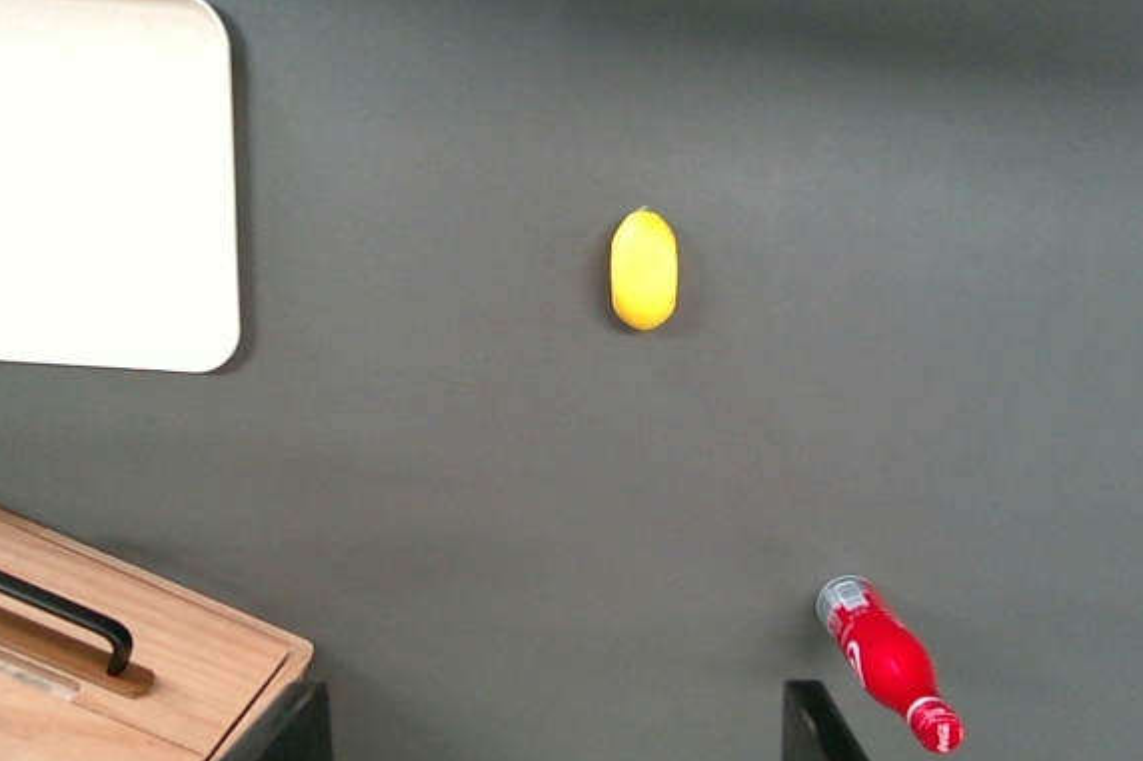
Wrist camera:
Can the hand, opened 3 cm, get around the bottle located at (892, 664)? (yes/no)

No

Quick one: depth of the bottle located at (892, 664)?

Its depth is about 20.4 in.

